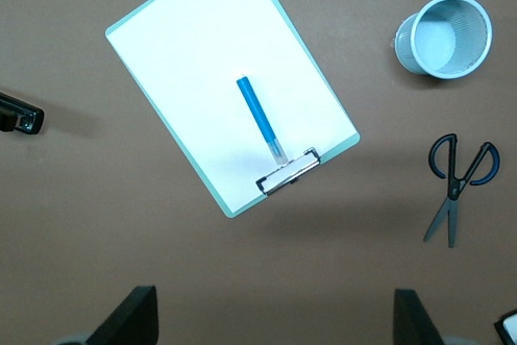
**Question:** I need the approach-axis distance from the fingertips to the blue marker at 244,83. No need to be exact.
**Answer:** 39 centimetres or so.

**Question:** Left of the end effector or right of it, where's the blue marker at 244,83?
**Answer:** For the blue marker at 244,83, it's left.

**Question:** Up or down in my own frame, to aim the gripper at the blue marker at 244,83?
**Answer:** The gripper should go up.

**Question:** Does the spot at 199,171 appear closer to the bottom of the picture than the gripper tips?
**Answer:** No.

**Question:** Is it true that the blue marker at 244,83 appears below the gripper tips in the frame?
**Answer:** No.

